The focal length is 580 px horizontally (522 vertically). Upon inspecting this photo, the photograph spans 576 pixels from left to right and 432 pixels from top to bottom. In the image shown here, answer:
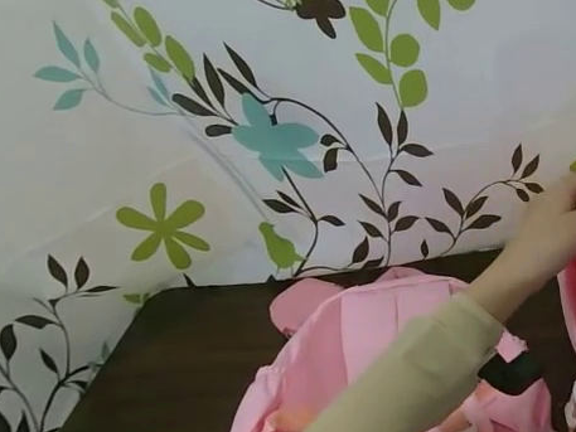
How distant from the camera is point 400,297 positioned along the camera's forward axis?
26.83 inches

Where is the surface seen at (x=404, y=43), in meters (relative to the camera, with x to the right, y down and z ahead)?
(0.102, -0.177, 0.526)

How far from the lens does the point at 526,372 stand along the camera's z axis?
0.418 metres

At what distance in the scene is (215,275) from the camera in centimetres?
87.9

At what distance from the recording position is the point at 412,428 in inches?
15.25

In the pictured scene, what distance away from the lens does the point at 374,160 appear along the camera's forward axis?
0.630m

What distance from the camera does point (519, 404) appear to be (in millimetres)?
501

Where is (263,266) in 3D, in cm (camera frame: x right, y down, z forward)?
(-3.0, 7.6, 84.9)

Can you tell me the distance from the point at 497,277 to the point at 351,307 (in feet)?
1.065

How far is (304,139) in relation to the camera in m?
0.643

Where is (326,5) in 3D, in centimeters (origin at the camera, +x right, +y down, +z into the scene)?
(3.2, -20.7, 52.3)

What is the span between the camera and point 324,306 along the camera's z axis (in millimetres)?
716

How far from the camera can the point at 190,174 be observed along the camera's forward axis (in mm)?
767
